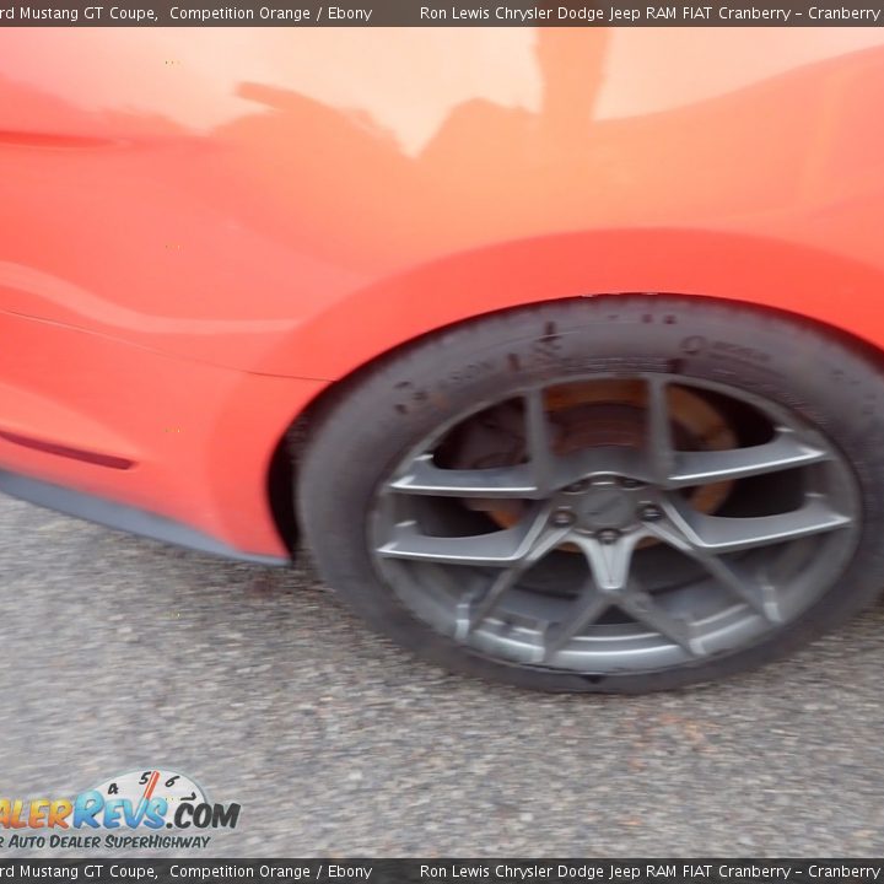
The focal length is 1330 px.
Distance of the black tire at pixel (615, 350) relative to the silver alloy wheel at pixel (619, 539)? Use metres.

0.27

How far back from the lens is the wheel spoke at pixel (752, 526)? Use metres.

1.51

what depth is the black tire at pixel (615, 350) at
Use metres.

1.33

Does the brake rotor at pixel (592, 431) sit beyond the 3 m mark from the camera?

no

